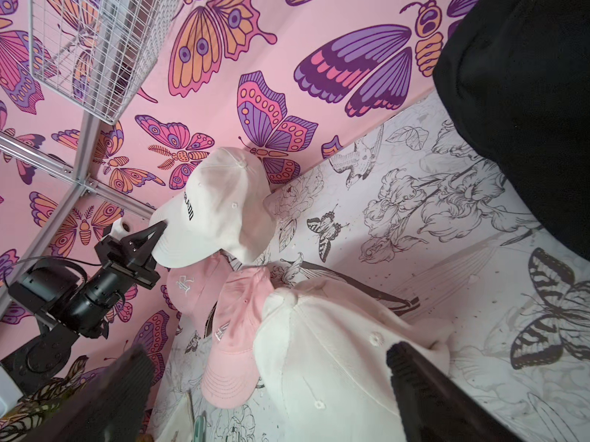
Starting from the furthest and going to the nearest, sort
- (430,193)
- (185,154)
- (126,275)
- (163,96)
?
(185,154) → (163,96) → (126,275) → (430,193)

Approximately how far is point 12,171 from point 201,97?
1.892 feet

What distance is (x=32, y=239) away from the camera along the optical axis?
561mm

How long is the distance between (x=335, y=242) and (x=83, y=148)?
0.601m

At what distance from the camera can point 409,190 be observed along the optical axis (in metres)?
0.339

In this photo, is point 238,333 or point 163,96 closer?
point 238,333

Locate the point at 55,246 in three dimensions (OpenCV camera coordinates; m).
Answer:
(-0.631, 0.062, 0.590)

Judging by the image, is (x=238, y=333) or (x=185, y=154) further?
(x=185, y=154)

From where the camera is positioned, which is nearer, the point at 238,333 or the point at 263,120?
the point at 238,333

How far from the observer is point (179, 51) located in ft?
1.275

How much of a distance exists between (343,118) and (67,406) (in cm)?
48.2

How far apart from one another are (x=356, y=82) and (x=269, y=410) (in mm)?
479

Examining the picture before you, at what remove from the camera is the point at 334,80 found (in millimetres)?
411

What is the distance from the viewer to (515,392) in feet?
0.668

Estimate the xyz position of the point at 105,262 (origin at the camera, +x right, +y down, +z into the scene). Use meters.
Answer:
(-0.291, 0.059, 0.353)

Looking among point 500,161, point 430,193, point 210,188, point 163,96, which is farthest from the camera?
point 163,96

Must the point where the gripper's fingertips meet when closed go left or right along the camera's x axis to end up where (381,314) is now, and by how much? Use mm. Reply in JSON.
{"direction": "right", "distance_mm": 75}

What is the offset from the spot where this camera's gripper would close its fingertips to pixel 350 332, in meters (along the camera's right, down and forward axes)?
(0.049, 0.027, 0.093)

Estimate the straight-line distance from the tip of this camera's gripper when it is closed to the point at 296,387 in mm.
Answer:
122

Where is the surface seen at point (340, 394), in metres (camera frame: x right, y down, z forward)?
(0.031, 0.112, 0.179)

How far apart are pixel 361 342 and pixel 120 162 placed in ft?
2.318

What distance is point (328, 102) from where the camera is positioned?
44.3 cm

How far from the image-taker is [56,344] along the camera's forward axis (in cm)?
31.5

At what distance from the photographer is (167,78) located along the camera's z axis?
426mm

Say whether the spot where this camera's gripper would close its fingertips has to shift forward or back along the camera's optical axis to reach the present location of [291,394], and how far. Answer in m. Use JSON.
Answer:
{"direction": "forward", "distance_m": 0.102}

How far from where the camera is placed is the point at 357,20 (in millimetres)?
346

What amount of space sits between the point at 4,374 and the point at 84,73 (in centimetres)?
46.9
